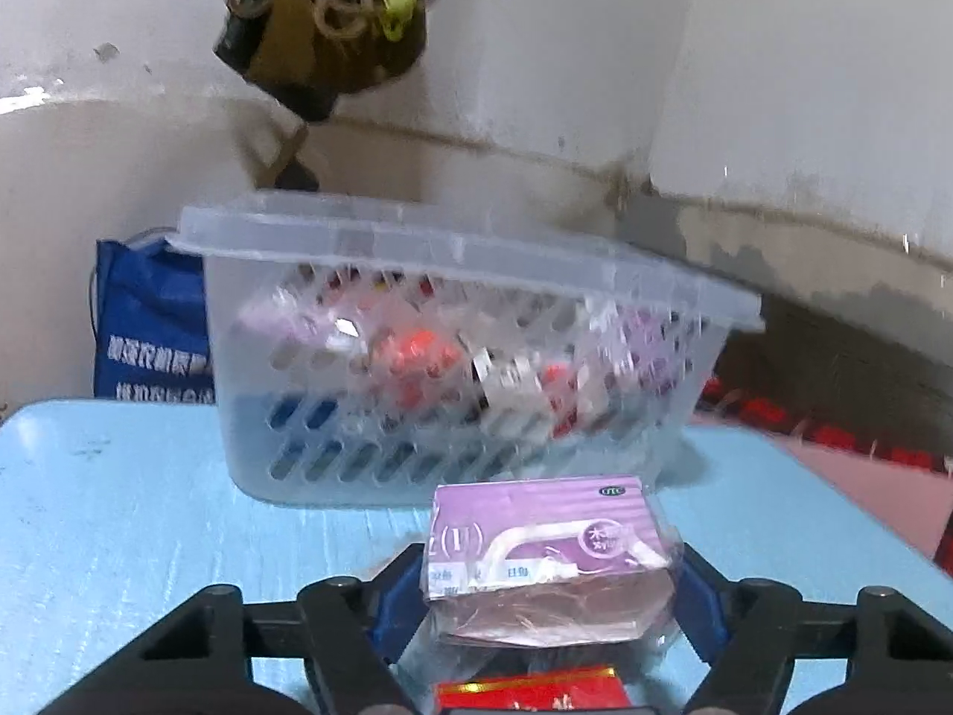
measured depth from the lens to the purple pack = 13.5 cm
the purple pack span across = 6.3 cm
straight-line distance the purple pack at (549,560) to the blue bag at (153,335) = 70.7 cm
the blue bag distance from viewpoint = 59.0 cm
